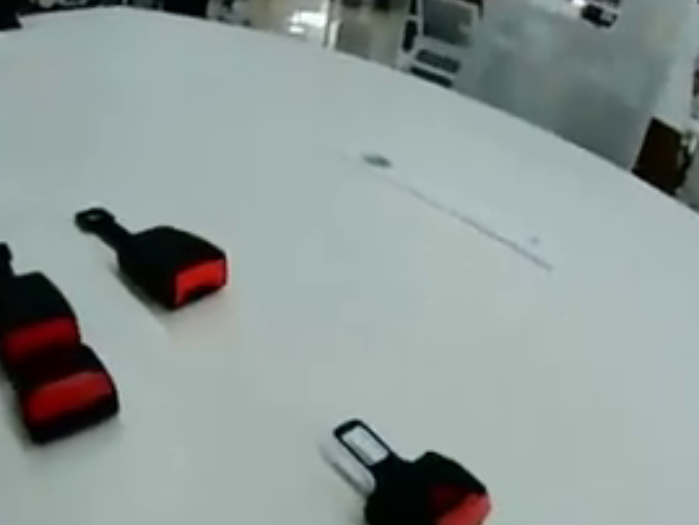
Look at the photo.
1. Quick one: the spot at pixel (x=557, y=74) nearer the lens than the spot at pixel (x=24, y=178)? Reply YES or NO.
NO.
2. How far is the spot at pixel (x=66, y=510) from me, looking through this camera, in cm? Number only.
20.7
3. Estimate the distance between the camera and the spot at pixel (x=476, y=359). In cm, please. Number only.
37.4
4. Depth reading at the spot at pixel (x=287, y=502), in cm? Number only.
24.4
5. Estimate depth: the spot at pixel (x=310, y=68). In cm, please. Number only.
109.8
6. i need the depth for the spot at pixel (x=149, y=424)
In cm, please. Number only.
26.3
